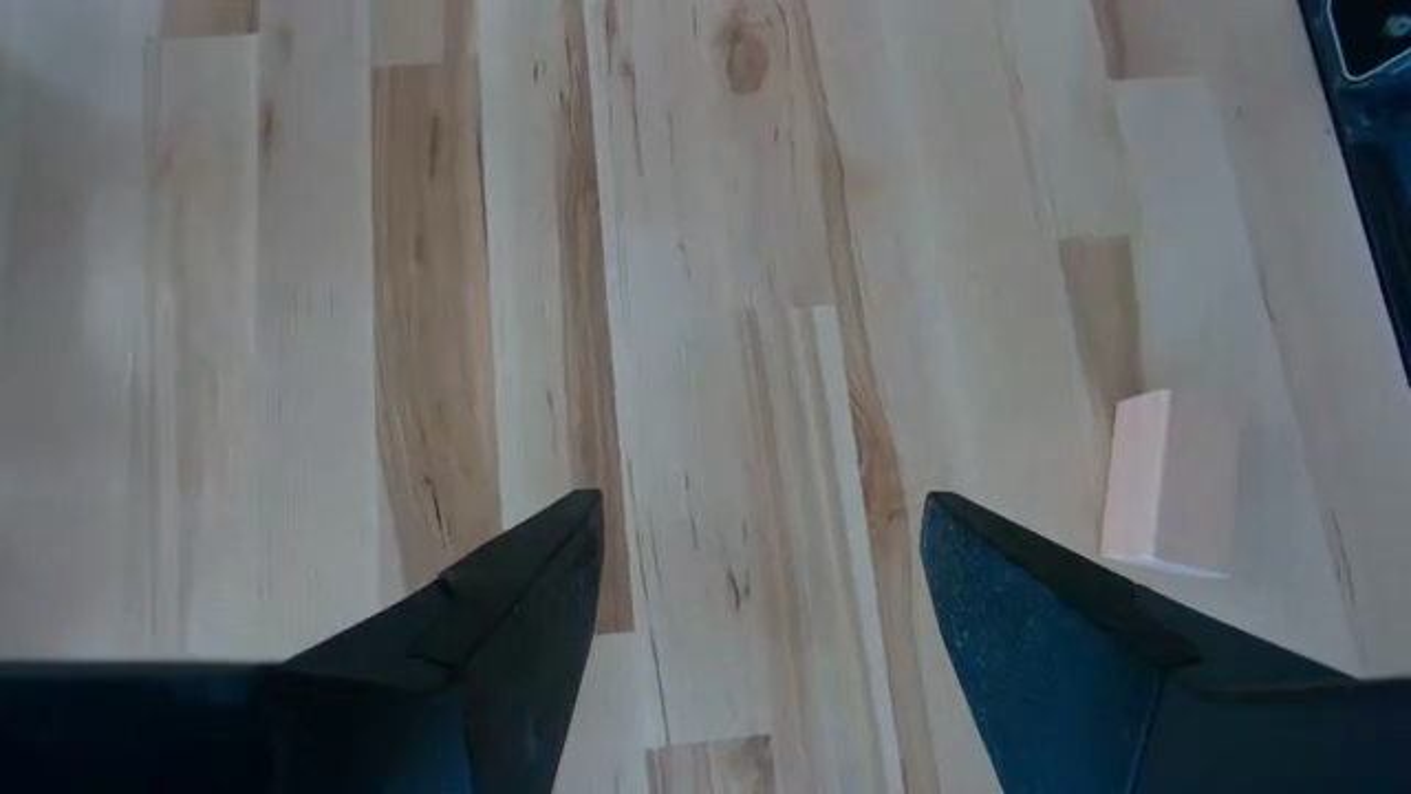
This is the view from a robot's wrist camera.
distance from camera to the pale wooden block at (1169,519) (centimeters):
23.5
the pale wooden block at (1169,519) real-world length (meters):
0.060
